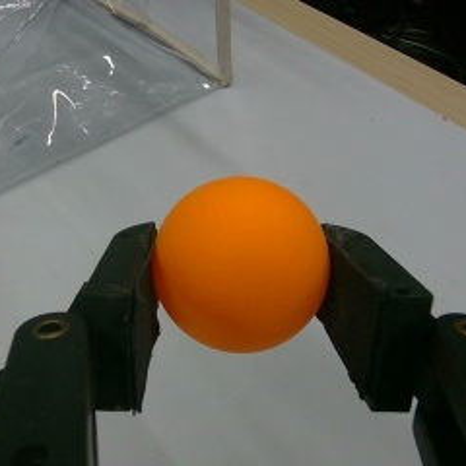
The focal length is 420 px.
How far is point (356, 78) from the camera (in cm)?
35.0
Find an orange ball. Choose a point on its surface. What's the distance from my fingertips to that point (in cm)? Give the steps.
Where the fingertips would meet: at (236, 257), depth: about 11.2 cm
Orange ball: at (241, 255), depth: about 7.6 cm
Ahead = object depth - fingertip depth = 7.6 - 11.2 = -3.6 cm
Right of the fingertips: about -0.2 cm
Down from the fingertips: about -0.2 cm
Straight-line distance = sqrt(ahead^2 + right^2 + down^2) = sqrt((-3.6)^2 + (-0.2)^2 + (-0.2)^2) = 3.6 cm
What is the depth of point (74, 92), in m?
0.316
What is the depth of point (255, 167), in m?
0.278
